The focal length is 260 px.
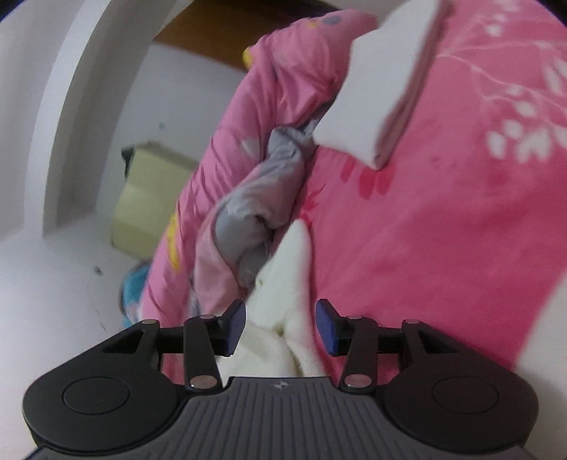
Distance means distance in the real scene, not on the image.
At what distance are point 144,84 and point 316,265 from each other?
2.880 m

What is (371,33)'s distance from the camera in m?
0.319

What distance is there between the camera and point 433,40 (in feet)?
0.585

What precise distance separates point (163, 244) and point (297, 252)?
0.474 metres

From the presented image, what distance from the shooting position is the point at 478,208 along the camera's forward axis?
0.342 feet

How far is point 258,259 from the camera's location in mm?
580

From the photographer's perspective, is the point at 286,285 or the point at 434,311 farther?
the point at 286,285

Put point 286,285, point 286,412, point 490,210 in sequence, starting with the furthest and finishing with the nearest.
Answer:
point 286,285
point 490,210
point 286,412

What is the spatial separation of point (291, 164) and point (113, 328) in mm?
1899

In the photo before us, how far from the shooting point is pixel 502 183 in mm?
91

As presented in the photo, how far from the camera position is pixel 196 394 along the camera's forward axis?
0.053 m

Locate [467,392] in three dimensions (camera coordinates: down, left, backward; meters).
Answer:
(0.036, -0.045, -0.045)

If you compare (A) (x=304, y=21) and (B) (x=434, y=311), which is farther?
(A) (x=304, y=21)

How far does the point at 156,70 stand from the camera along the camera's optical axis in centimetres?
206.3

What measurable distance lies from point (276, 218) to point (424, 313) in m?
0.409

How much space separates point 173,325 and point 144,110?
2.551 metres

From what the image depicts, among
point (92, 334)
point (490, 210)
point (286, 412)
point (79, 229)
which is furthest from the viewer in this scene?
point (79, 229)

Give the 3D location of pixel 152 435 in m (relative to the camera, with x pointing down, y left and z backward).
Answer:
(0.037, 0.025, -0.036)

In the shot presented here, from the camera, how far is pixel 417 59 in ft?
0.624

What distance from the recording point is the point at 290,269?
0.308 meters

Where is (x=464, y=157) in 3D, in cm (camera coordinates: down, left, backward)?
(-5.1, -11.0, -12.5)

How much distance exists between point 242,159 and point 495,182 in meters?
0.550

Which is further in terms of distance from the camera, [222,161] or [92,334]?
[92,334]
